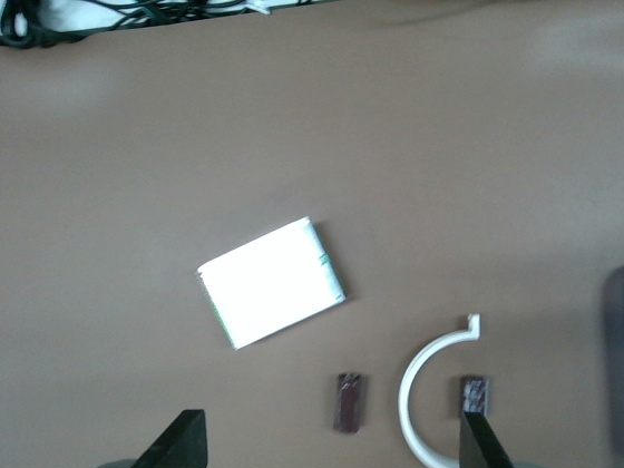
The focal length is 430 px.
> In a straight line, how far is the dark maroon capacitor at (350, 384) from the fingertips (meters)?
0.321
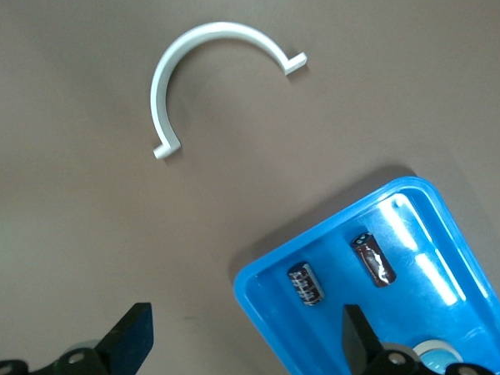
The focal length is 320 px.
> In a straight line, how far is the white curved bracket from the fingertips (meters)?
0.300
